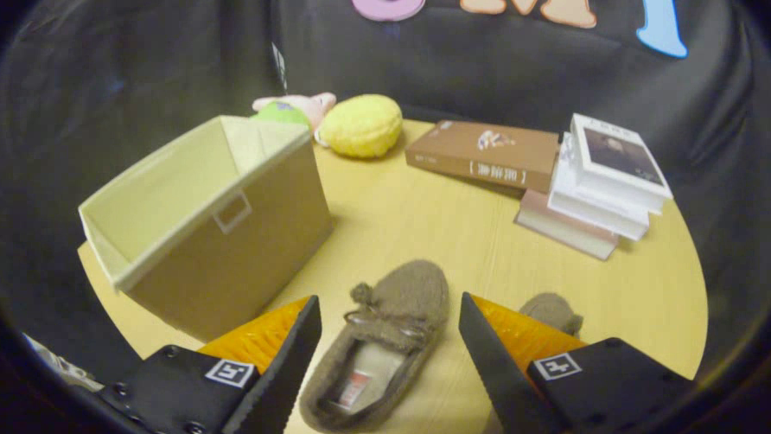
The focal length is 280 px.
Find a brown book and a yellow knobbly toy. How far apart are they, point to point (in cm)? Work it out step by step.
Brown book: pixel (500, 155), depth ≈ 44.9 cm
Yellow knobbly toy: pixel (361, 126), depth ≈ 50.5 cm
Gap in the image plane ≈ 24.6 cm
Depth gap = 50.5 − 44.9 = 5.6 cm
Total distance = √(gap in the image plane² + depth gap²) = √(24.6² + 5.6²) = 25.2 cm
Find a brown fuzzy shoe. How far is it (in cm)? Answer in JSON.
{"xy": [372, 360], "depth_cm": 23.9}
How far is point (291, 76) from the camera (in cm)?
94.6
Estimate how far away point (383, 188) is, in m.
0.481
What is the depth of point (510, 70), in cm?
65.1
